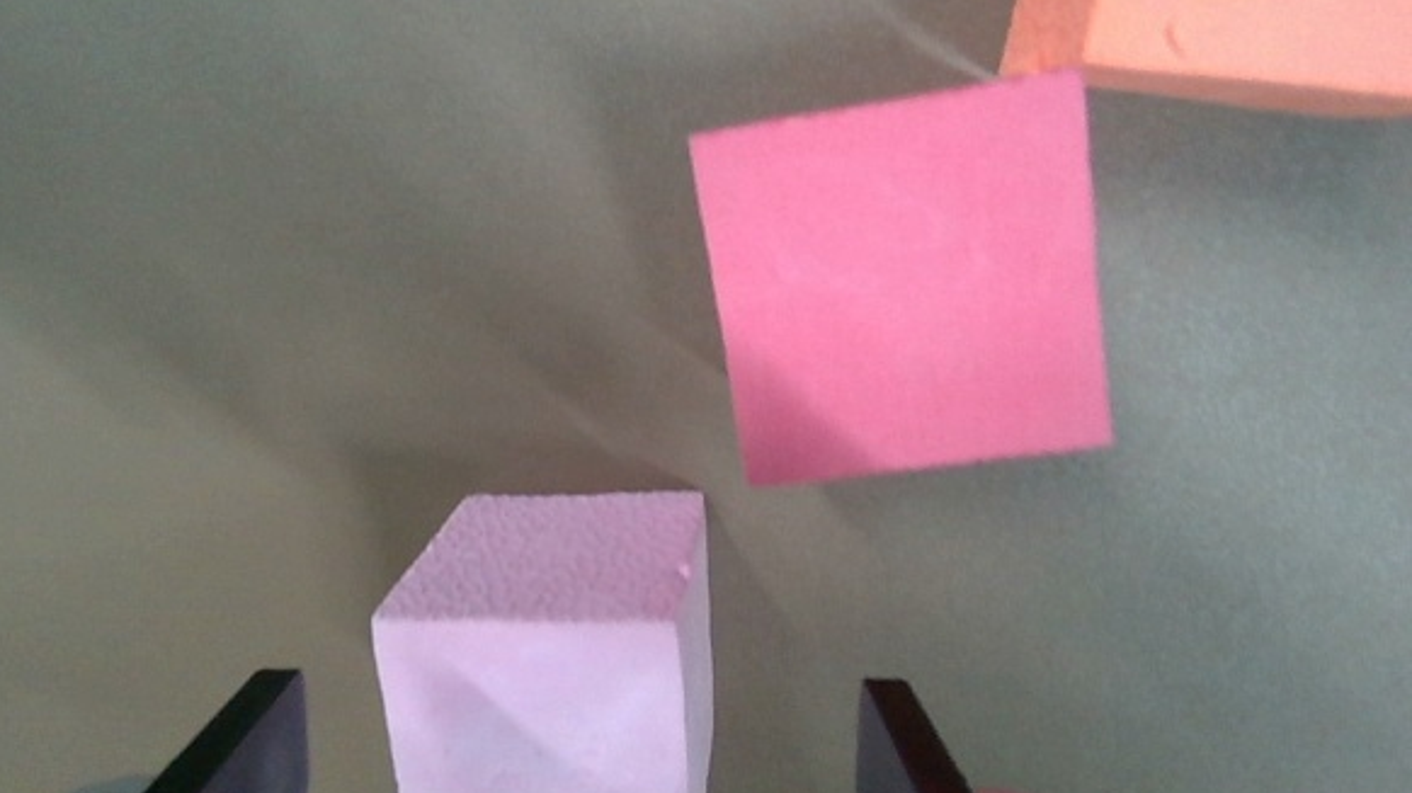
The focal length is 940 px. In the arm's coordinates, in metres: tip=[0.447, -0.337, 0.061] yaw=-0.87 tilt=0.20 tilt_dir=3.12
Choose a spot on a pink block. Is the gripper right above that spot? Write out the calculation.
Pink block: at (542, 639)
Where the gripper would land: (595, 690)
Error right in the image ≈ -0.010 m
Error up in the image ≈ 0.011 m
Image right, in the arm's axes = (cos(yaw), sin(yaw)) = (cos(-0.87), sin(-0.87)) = (0.645, -0.764)
Image up, in the arm's axes = (-sin(yaw), cos(yaw)) = (0.764, 0.645)
Move = error right * image right + error up * image up = -0.010 * (0.645, -0.764) + 0.011 * (0.764, 0.645) = (0.002, 0.015) m
Target = tip + move = (0.447, -0.337) + (0.002, 0.015) = (0.449, -0.322) m
Length of the move = sqrt(0.002^2 + 0.015^2) = 0.015 m
Lined up (within 0.02 m)? 0.015 < 0.02, so yes
